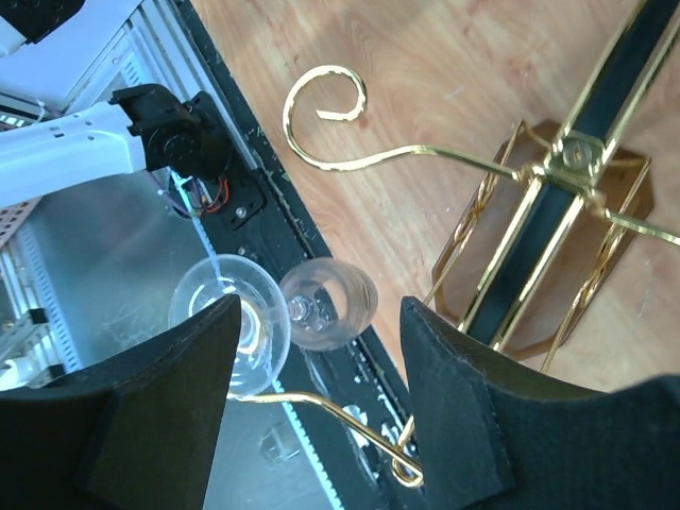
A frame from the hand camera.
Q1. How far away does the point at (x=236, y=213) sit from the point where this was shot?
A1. 21.6 inches

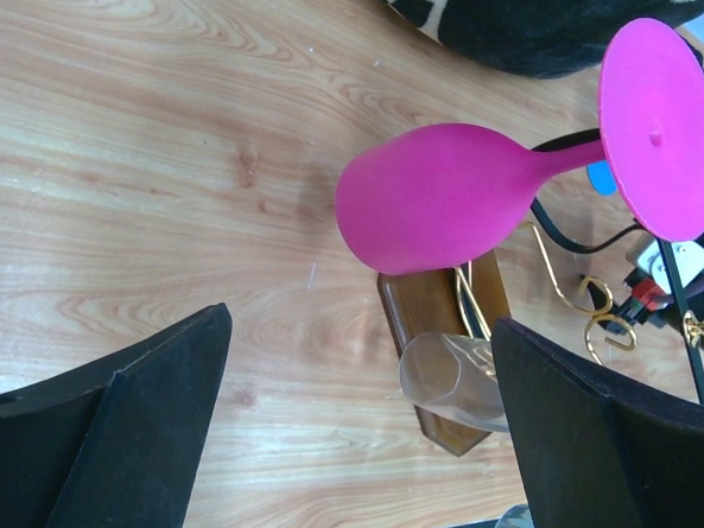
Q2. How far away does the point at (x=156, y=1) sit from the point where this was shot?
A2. 12.5 inches

